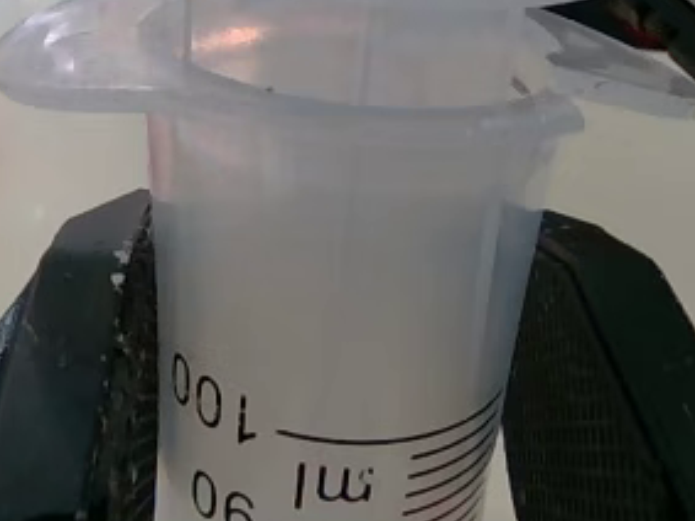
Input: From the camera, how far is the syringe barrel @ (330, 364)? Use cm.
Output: 8.0
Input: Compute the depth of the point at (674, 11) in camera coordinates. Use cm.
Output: 11.0
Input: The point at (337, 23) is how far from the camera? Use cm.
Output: 7.3
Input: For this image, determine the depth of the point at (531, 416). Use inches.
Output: 3.5
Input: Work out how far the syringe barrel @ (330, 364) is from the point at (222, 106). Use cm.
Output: 2.2
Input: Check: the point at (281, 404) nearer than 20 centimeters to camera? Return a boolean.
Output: True
